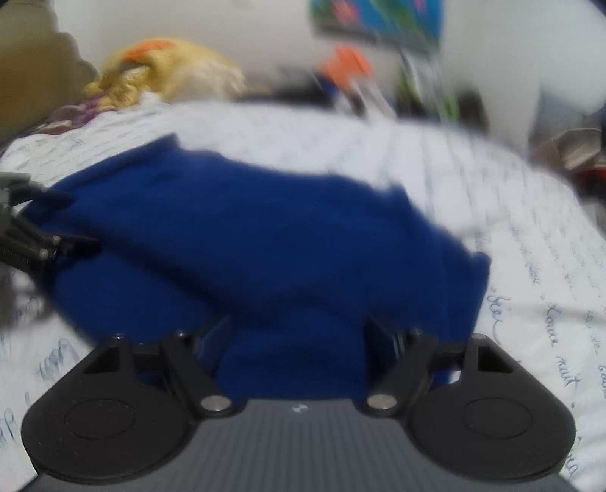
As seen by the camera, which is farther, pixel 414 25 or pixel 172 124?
pixel 414 25

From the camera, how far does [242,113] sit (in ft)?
2.055

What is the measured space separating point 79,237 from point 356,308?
221 millimetres

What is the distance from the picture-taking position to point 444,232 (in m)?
0.246

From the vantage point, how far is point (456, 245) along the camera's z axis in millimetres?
225

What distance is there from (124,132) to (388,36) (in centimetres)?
237.8

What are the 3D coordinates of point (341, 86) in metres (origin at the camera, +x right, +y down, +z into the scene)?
(0.215, -0.899, 1.300)

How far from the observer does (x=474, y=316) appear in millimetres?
169

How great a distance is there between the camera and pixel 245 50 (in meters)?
1.803

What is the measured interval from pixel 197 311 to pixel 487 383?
0.151 m

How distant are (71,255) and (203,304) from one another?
0.135 metres

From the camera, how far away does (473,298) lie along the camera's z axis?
0.182m

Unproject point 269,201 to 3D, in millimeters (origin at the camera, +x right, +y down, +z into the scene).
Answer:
(-30, -49, 257)

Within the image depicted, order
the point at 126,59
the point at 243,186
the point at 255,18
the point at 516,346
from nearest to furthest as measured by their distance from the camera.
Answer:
1. the point at 516,346
2. the point at 243,186
3. the point at 126,59
4. the point at 255,18

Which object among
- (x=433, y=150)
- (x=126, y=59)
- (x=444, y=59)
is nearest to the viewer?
(x=433, y=150)

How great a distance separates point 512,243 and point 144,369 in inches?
13.73

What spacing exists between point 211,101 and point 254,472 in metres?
0.938

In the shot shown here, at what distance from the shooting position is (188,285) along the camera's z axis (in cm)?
17.0

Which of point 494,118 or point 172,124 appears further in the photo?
point 494,118

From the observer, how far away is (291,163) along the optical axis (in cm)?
36.9

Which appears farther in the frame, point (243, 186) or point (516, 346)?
point (243, 186)

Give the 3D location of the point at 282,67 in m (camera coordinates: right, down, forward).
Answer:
(-0.154, -1.541, 1.942)

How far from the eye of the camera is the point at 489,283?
0.665 feet
